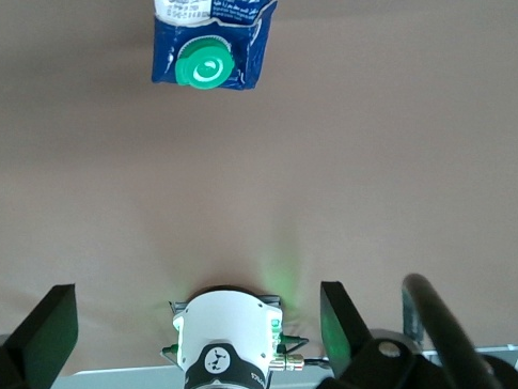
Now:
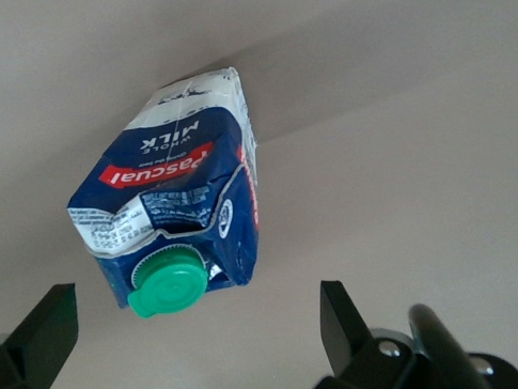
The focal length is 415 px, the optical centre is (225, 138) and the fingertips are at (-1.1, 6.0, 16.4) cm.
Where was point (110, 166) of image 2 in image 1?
out of view
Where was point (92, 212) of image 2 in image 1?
out of view
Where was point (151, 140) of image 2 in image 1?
out of view
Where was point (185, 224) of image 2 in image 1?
[234, 19]
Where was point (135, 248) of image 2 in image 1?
[195, 24]
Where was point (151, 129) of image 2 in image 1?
out of view
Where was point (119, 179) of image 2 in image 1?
out of view
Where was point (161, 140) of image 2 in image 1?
out of view
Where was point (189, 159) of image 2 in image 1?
out of view
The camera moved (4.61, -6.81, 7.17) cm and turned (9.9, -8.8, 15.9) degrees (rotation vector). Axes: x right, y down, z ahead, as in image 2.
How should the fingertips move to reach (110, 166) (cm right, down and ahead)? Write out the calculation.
Same point in image 1: out of view, so can't triangulate
Estimated depth ≈ 20.9 cm
Right of the camera = (x - centre x) * depth / focal length = (110 - 225) * 20.9 / 415 = -5.8 cm
Down from the camera = (y - centre y) * depth / focal length = (166 - 138) * 20.9 / 415 = 1.4 cm
Offset = (right, down, depth) - fingertips = (-5.8, 1.4, 20.9) - (-1.1, 6.0, 16.4) = (-4.7, -4.6, 4.5) cm
Between the fingers? no
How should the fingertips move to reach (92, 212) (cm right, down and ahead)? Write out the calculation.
Same point in image 1: out of view, so can't triangulate
Estimated depth ≈ 17.2 cm
Right of the camera = (x - centre x) * depth / focal length = (92 - 225) * 17.2 / 415 = -5.5 cm
Down from the camera = (y - centre y) * depth / focal length = (212 - 138) * 17.2 / 415 = 3.1 cm
Offset = (right, down, depth) - fingertips = (-5.5, 3.1, 17.2) - (-1.1, 6.0, 16.4) = (-4.4, -2.9, 0.8) cm
Between the fingers? no
